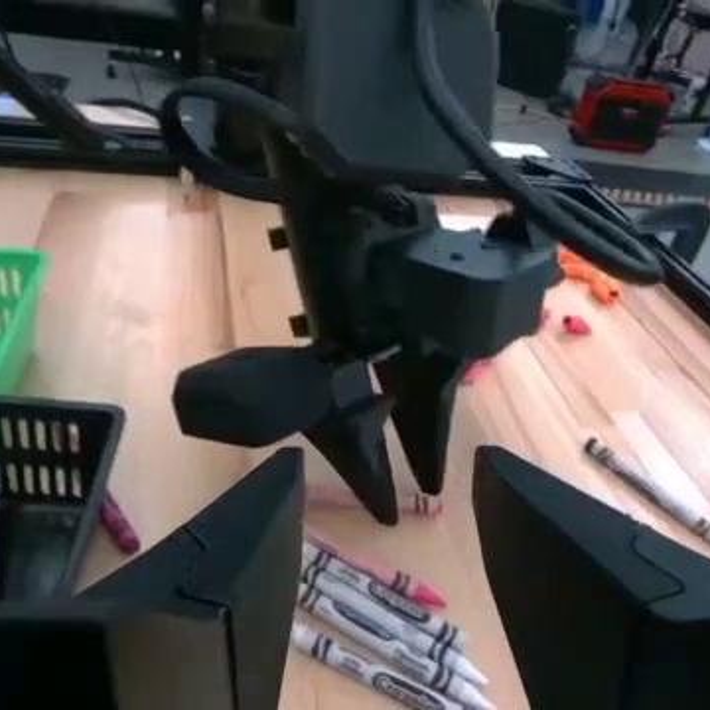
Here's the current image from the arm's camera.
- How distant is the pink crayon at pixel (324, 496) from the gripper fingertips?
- My estimate: 21.5 centimetres.
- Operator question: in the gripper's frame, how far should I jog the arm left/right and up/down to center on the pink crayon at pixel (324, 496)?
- Shift 1.7 centimetres left and 12.0 centimetres down.
